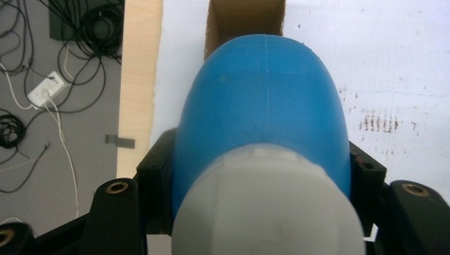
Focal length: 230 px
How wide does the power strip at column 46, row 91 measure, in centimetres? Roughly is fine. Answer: 10 cm
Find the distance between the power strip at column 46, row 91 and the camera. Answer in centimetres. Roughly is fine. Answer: 121 cm
